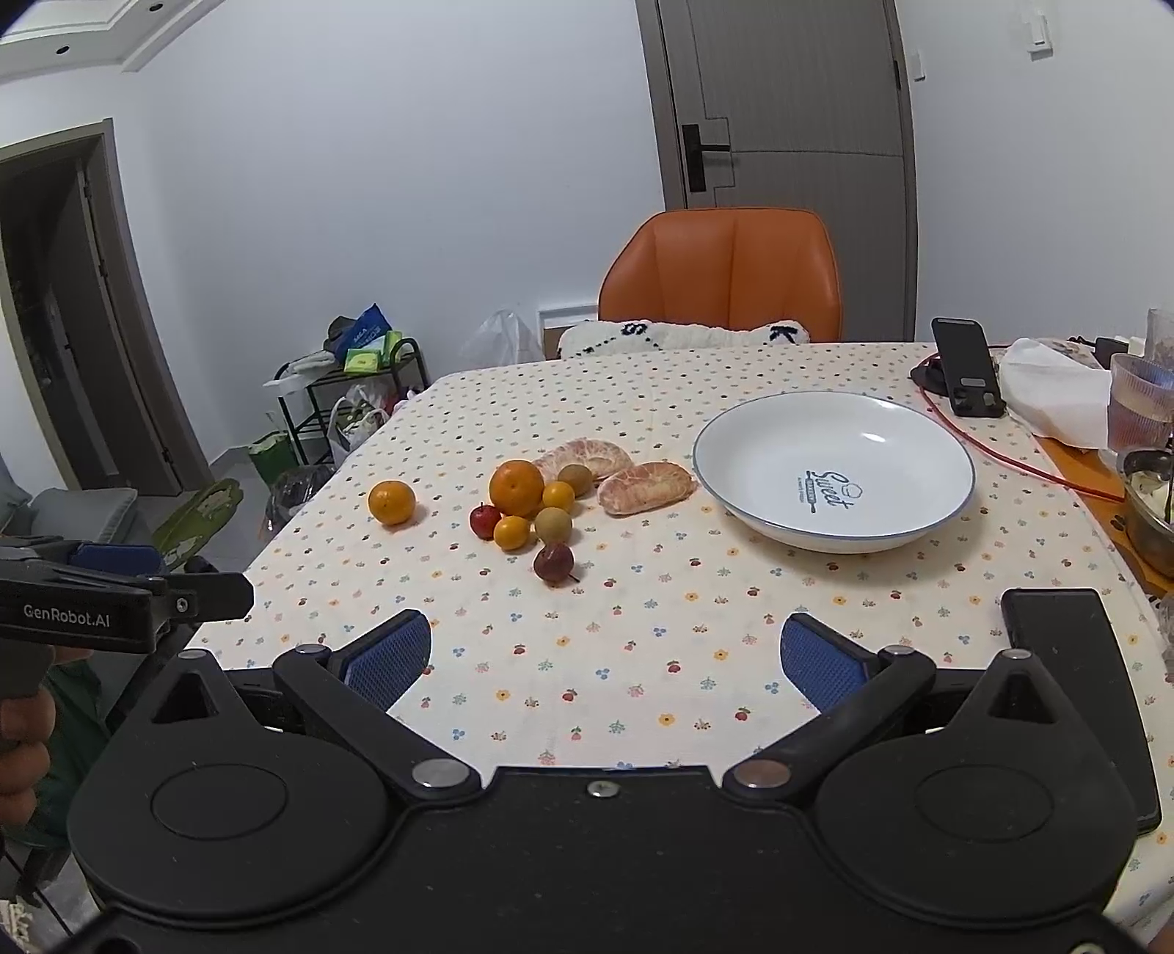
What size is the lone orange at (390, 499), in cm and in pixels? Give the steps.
Actual size ≈ 3.9 cm
Edges: (384, 480), (399, 526)
Apparent size = √((399 − 384)² + (526 − 480)²) = 48 px
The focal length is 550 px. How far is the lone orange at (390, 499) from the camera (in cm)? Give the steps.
Depth = focal length × actual size ÷ apparent size = 550 × 3.9 ÷ 48 = 44.7 cm
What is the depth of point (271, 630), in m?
0.33
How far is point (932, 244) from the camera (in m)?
1.42
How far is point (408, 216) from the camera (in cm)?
175.9
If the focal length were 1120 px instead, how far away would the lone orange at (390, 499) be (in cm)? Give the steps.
Depth = focal length × actual size ÷ apparent size = 1120 × 3.9 ÷ 48 = 91.0 cm
